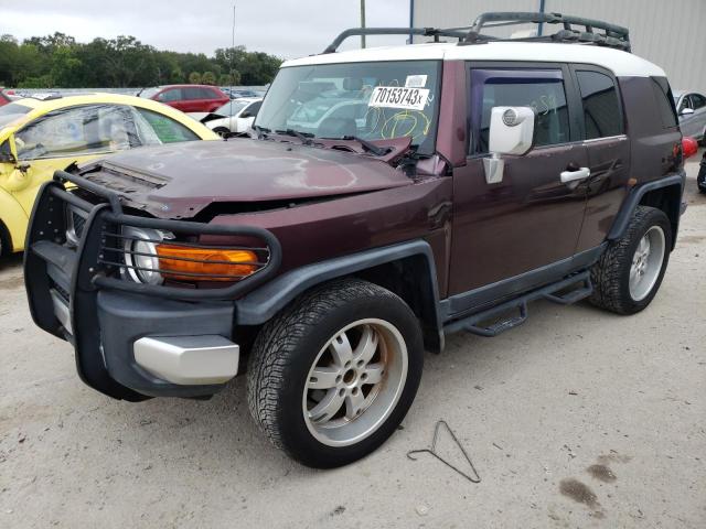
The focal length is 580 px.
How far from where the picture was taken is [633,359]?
3877 mm

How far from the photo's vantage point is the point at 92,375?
2432 millimetres

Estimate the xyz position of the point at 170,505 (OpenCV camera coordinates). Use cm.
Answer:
(-80, 106, 254)

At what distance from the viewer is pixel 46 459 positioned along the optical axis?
2.85 m

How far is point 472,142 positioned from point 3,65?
5463cm

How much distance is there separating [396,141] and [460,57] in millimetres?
545

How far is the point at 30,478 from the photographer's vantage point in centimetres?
271

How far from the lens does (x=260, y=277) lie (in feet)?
7.51

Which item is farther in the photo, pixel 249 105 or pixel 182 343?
pixel 249 105

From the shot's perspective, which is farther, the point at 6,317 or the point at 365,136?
the point at 6,317

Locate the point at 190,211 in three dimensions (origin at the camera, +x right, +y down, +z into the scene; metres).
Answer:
(-0.65, -0.21, 2.32)

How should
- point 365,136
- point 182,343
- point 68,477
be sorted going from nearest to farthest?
point 182,343 < point 68,477 < point 365,136

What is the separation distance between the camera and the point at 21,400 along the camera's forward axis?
3348 millimetres

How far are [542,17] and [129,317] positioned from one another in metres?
3.03

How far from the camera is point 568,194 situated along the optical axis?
360 centimetres

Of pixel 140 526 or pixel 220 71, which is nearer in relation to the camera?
pixel 140 526

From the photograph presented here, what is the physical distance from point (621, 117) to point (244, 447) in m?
3.32

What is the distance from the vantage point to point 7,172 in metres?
5.33

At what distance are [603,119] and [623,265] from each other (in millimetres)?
1092

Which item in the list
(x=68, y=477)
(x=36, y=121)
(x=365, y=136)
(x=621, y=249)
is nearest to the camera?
(x=68, y=477)

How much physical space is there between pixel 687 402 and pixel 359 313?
2.15 metres

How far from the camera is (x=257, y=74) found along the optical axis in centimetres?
547

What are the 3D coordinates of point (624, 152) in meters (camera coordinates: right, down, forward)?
(1.89, -0.78, 4.03)
